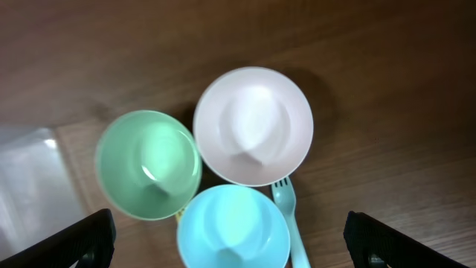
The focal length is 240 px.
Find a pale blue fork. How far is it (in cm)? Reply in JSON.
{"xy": [285, 203], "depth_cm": 28.8}
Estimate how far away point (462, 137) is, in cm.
26.6
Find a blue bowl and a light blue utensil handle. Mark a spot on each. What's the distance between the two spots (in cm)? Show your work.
Blue bowl: pixel (233, 231), depth ≈ 29.9 cm
Light blue utensil handle: pixel (298, 254), depth ≈ 28.7 cm
Offset in the image plane ≈ 8.1 cm
Depth offset = 29.9 − 28.7 = 1.2 cm
Total distance = √(offset in the image plane² + depth offset²) = √(8.1² + 1.2²) = 8.2 cm
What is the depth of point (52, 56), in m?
0.316
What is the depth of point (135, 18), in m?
0.301
